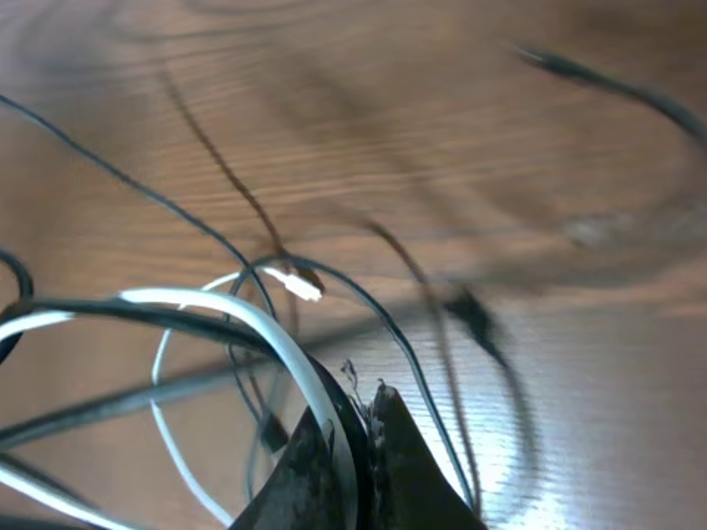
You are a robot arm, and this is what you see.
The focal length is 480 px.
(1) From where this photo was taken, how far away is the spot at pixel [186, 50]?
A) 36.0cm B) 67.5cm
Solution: A
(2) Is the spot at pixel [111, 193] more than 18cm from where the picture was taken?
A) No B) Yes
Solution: B
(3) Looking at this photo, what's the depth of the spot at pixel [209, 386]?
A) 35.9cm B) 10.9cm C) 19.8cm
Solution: A
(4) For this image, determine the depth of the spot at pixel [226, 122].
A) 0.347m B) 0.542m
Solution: A
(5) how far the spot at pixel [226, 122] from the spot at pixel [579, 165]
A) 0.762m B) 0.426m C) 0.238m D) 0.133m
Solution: C
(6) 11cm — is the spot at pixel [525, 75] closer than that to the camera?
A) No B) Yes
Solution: A
